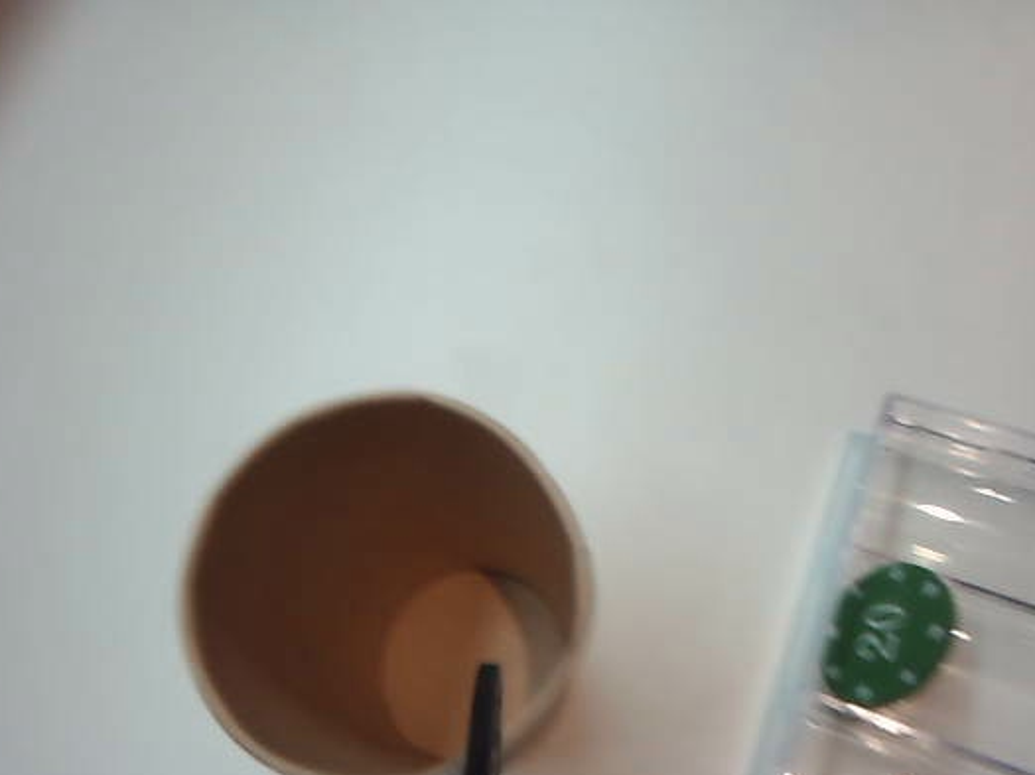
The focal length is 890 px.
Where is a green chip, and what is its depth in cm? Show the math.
Location: (896, 616)
Edge pixels: (871, 705), (909, 565)
Span in pixels = sqrt((909 - 871)^2 + (705 - 565)^2) = 145 px
Real span: about 3.6 cm
Depth = focal length * real span / span in pixels = 890 * 3.6 / 145 = 22.1 cm
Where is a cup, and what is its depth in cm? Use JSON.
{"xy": [391, 547], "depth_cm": 21.3}
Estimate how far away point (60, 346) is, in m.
0.30
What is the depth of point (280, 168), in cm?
32.5
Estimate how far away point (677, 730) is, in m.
0.24
